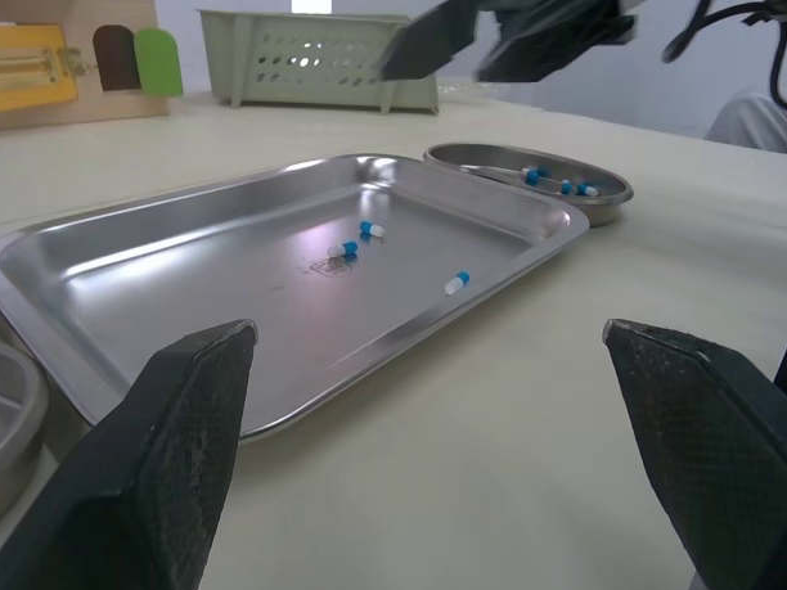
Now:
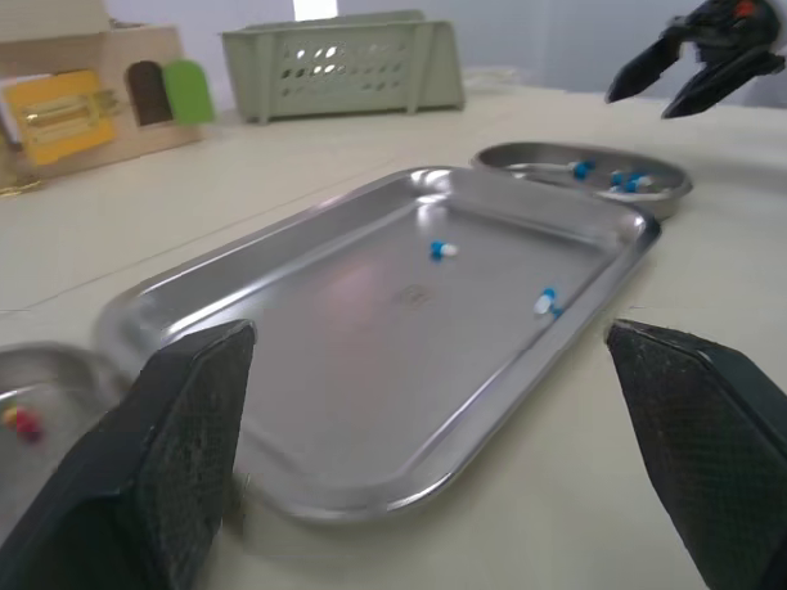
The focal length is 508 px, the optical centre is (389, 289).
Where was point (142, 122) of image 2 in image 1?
[107, 87]
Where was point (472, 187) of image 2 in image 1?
[415, 176]
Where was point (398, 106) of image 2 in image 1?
[372, 104]
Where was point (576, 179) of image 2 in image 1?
[527, 183]
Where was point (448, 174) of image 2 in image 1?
[394, 163]
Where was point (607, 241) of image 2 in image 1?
[534, 236]
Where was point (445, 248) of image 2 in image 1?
[374, 229]
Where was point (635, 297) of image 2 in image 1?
[546, 287]
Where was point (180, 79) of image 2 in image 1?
[151, 48]
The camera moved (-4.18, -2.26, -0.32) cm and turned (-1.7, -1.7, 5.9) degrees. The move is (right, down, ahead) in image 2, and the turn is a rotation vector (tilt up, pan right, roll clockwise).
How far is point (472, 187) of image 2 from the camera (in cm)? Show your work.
In image 1: (415, 176)
Lens distortion: small
With the camera's turn undone = (415, 176) rotated by (1.7, 1.7, -5.9) degrees = (418, 157)
Parallax in x = 418 - 472 = -54 px
Pixels from centre = 418 - 389 = 29 px
Depth = (focal length × move right - pixels from centre × move ahead) / parallax = (508 × (-4.18) - 29 × (-0.32)) / (-54) = (-2123.44 - (-9.28)) / (-54) = -2114.16 / (-54) = 39.2 cm
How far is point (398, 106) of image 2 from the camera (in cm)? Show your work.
In image 1: (372, 104)
Lens distortion: small
With the camera's turn undone = (372, 104) rotated by (1.7, 1.7, -5.9) degrees = (367, 89)
Parallax in x = 367 - 398 = -31 px
Pixels from centre = 367 - 389 = -22 px
Depth = (focal length × move right - pixels from centre × move ahead) / parallax = (508 × (-4.18) - (-22) × (-0.32)) / (-31) = (-2123.44 - 7.04) / (-31) = -2130.48 / (-31) = 68.7 cm
